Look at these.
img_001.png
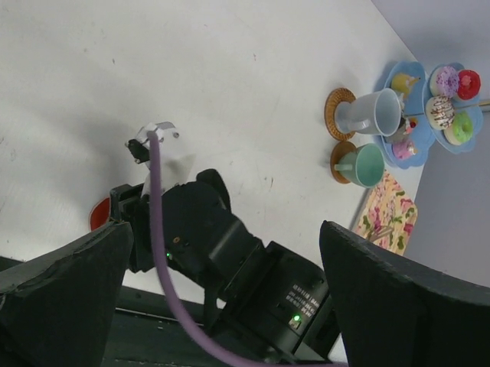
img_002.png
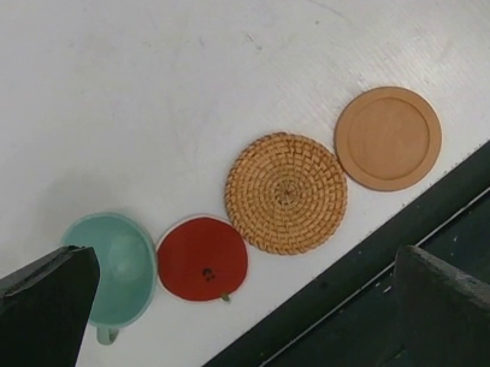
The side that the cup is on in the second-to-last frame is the right.
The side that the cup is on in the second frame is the left.
